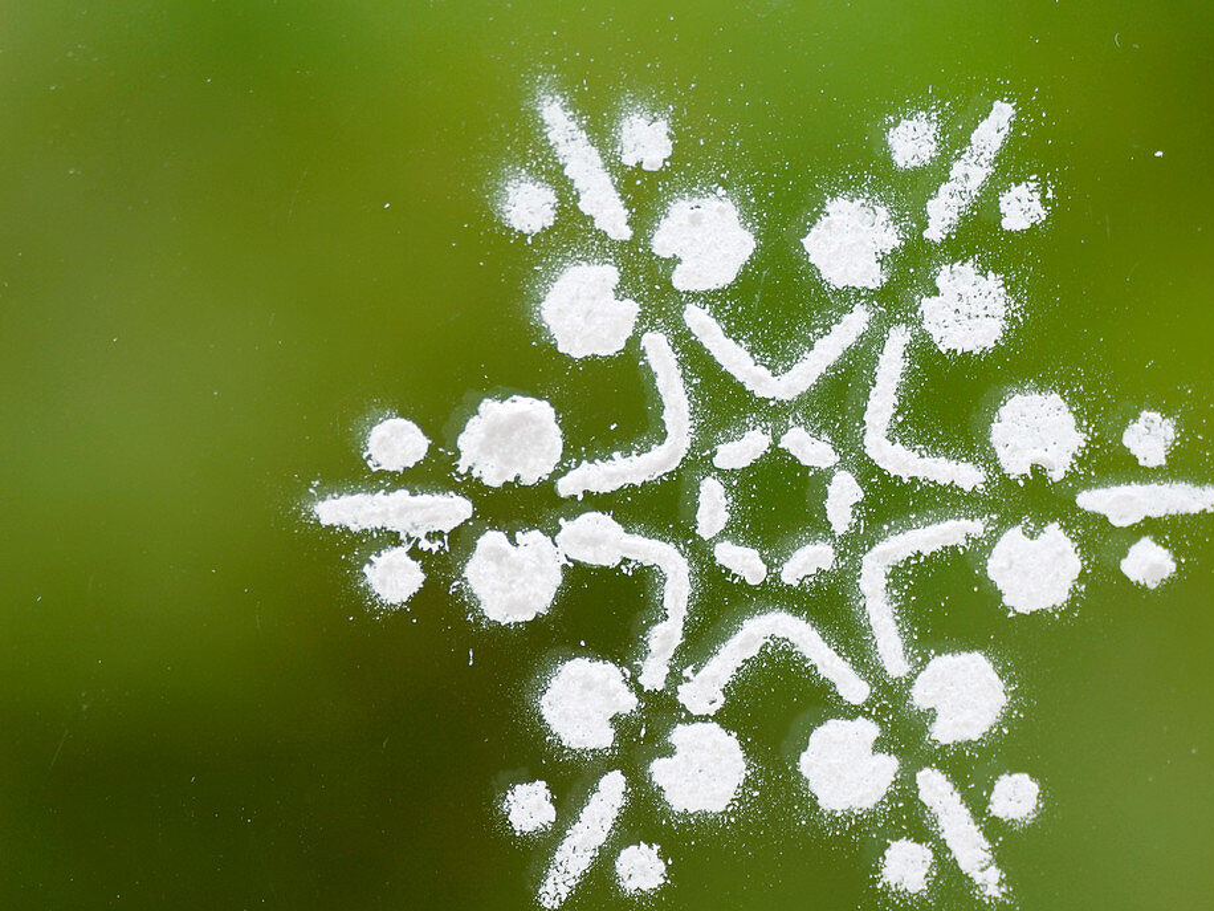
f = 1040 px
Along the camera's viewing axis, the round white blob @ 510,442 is 19 cm out.
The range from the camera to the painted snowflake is 19 cm.
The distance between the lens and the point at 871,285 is 19 cm.
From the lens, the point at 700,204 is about 19 cm away.
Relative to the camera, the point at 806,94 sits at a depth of 19 cm.
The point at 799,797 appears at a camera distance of 19 cm.
